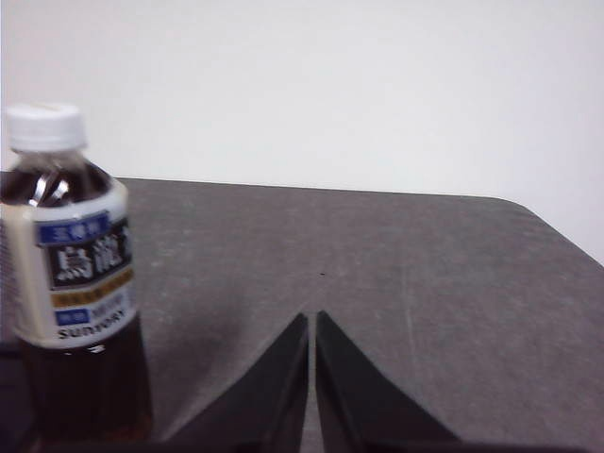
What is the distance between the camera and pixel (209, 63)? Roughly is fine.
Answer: 64 cm
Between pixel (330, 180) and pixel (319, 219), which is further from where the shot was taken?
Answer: pixel (330, 180)
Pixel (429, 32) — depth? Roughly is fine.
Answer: 64 cm
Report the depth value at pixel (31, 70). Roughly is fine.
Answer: 62 cm
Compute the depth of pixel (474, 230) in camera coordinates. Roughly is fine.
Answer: 64 cm
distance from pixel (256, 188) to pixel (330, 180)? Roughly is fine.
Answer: 13 cm
